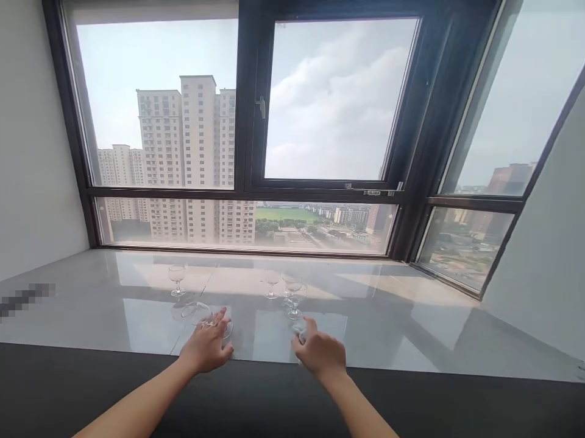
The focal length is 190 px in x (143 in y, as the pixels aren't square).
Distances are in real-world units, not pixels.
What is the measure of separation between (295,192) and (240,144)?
1.457ft

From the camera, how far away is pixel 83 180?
30.53 inches

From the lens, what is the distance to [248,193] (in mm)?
956

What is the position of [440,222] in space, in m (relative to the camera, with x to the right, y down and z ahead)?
(0.703, 0.022, 1.151)

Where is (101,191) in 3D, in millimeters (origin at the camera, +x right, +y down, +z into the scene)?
(-1067, -213, 843)

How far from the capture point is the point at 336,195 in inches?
45.50

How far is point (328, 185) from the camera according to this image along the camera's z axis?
1.073 m

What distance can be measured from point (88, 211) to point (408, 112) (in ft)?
5.782

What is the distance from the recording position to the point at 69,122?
26.33 inches

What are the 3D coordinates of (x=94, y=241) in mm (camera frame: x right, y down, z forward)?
(-1208, 184, 906)

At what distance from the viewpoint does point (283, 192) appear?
3.488ft

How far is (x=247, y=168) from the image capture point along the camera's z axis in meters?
0.913

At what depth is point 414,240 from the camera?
46.29 inches

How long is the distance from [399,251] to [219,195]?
3.608ft

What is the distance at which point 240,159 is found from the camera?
884mm

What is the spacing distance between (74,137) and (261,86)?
965mm
